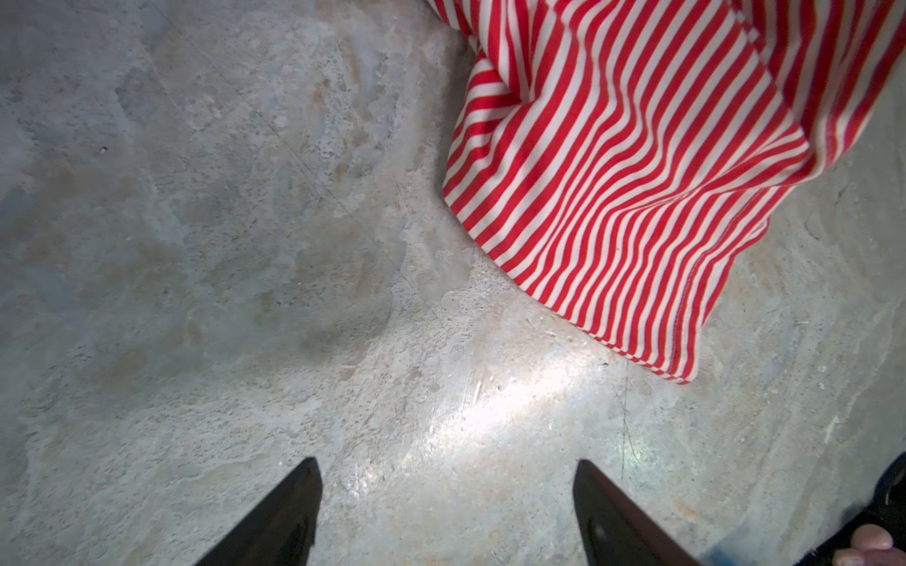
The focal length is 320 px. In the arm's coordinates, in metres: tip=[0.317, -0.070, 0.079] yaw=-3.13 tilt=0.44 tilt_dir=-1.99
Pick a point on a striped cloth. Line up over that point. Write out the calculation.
Striped cloth: at (646, 122)
Spot straight below the gripper: (415, 384)
Offset right in the picture ~ 0.125 m
Offset up in the picture ~ 0.130 m
Picture right, in the arm's axes = (cos(yaw), sin(yaw)) = (cos(-3.13), sin(-3.13)) = (-1.000, -0.012)
Picture up, in the arm's axes = (-sin(yaw), cos(yaw)) = (0.012, -1.000)
Move = offset right * picture right + offset up * picture up = 0.125 * (-1.000, -0.012) + 0.130 * (0.012, -1.000) = (-0.123, -0.132) m
New position = tip + move = (0.317, -0.070) + (-0.123, -0.132) = (0.194, -0.202) m
Distance to move = sqrt((-0.123)**2 + (-0.132)**2) = 0.180 m
Lined up already (within 0.02 m)? 0.180 >= 0.02, so no
